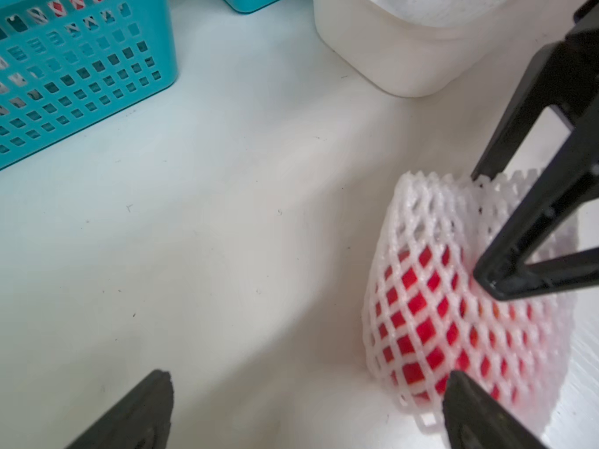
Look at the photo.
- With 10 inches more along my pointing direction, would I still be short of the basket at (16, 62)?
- nope
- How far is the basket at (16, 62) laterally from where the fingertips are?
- My estimate is 6.5 inches to the left.
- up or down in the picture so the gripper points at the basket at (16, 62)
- Looks like up.
